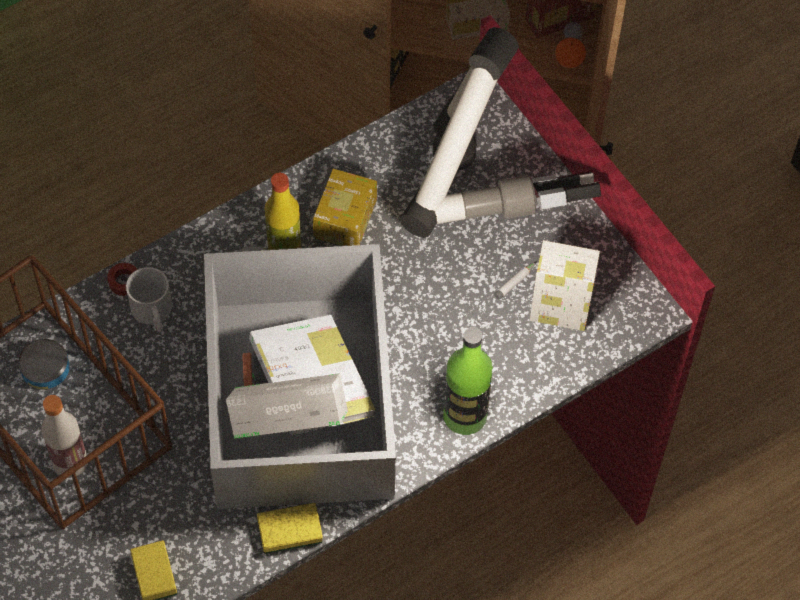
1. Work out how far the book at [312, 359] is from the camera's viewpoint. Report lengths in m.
3.54 meters
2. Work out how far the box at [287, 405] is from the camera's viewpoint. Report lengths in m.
3.42 meters
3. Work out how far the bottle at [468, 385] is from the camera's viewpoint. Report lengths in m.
3.43 meters
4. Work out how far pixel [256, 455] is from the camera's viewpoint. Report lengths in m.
3.57 meters
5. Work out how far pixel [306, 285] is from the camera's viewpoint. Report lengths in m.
3.66 meters
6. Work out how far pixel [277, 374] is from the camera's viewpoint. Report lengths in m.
3.51 meters
